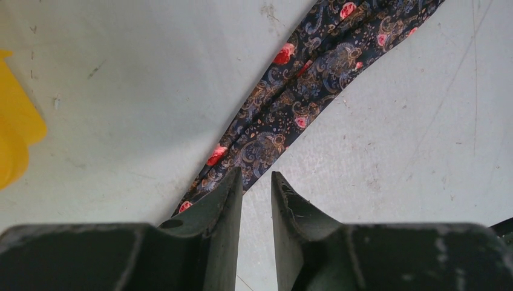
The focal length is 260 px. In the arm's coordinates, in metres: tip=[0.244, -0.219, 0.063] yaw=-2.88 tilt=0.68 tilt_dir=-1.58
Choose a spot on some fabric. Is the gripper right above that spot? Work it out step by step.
Fabric: at (348, 31)
Spot straight below the gripper: (241, 156)
Offset right in the picture ≈ 0.080 m
Offset up in the picture ≈ 0.089 m
Picture right, in the arm's axes = (cos(yaw), sin(yaw)) = (cos(-2.88), sin(-2.88)) = (-0.966, -0.259)
Picture up, in the arm's axes = (-sin(yaw), cos(yaw)) = (0.259, -0.966)
Move = offset right · picture right + offset up · picture up = 0.080 · (-0.966, -0.259) + 0.089 · (0.259, -0.966) = (-0.054, -0.107) m
Target = tip + move = (0.244, -0.219) + (-0.054, -0.107) = (0.190, -0.326) m
Distance to move = √((-0.054)² + (-0.107)²) = 0.120 m
Lined up (within 0.02 m)? 0.120 ≥ 0.02, so no
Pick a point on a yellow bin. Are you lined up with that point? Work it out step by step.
Yellow bin: at (22, 123)
Spot straight below the gripper: (241, 156)
Offset right in the picture ≈ -0.132 m
Offset up in the picture ≈ 0.030 m
Picture right, in the arm's axes = (cos(yaw), sin(yaw)) = (cos(-2.88), sin(-2.88)) = (-0.966, -0.259)
Picture up, in the arm's axes = (-sin(yaw), cos(yaw)) = (0.259, -0.966)
Move = offset right · picture right + offset up · picture up = -0.132 · (-0.966, -0.259) + 0.030 · (0.259, -0.966) = (0.135, 0.005) m
Target = tip + move = (0.244, -0.219) + (0.135, 0.005) = (0.379, -0.214) m
Distance to move = √(0.135² + 0.005²) = 0.135 m
Lined up (within 0.02 m)? 0.135 ≥ 0.02, so no
